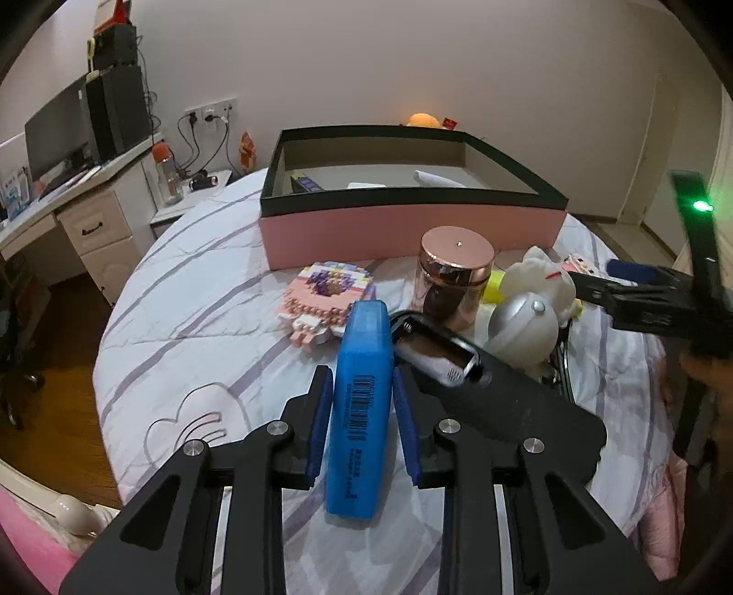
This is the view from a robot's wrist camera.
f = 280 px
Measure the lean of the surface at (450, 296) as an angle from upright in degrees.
Roughly 2°.
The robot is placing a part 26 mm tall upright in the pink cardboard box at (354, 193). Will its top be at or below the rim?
Yes.
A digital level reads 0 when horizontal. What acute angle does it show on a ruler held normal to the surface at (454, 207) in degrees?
Roughly 5°.
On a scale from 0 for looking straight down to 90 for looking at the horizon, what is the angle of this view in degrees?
Roughly 45°.
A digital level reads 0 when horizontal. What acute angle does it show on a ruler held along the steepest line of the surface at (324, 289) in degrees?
Roughly 5°.
